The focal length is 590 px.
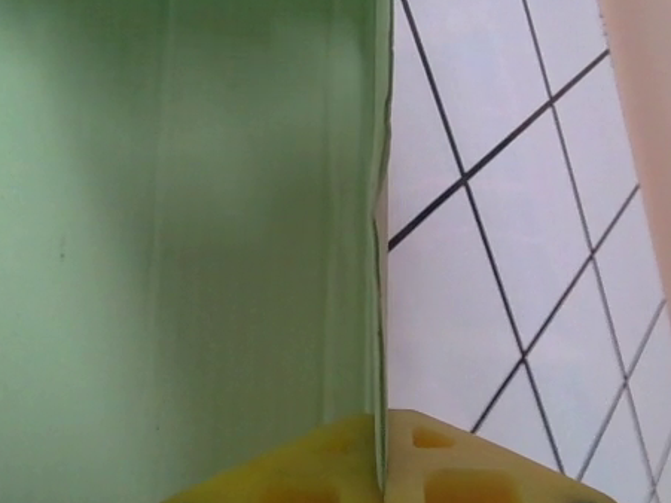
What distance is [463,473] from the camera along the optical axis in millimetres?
71

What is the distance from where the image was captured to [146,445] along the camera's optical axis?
0.153 m

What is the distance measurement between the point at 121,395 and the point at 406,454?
99 millimetres

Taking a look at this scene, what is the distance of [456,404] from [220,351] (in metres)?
0.129

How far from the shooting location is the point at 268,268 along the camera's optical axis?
17.3 cm

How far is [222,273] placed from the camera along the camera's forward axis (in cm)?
16.7

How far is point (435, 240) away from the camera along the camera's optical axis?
246 mm

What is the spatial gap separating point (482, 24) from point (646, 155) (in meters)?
0.216

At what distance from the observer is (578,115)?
343mm

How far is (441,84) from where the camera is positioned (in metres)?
0.250

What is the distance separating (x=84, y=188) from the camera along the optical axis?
0.478 feet

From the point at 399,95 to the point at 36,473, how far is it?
0.172 metres

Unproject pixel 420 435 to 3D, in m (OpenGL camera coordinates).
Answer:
(0.012, -0.025, -0.082)

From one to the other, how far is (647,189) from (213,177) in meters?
0.370

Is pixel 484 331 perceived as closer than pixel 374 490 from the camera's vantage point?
No

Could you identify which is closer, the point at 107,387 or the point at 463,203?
the point at 107,387

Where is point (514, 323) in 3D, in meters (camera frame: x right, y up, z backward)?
(0.089, -0.036, -0.289)

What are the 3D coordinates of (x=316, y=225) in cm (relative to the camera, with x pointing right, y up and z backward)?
(-0.6, 0.8, -18.2)

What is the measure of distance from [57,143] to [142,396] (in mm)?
66

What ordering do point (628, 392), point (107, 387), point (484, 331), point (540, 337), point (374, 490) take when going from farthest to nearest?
point (628, 392) > point (540, 337) > point (484, 331) > point (107, 387) > point (374, 490)

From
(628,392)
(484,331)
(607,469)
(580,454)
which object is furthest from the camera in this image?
(628,392)

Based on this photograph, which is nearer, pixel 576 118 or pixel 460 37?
pixel 460 37

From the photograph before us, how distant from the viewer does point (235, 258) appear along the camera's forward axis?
16.9cm
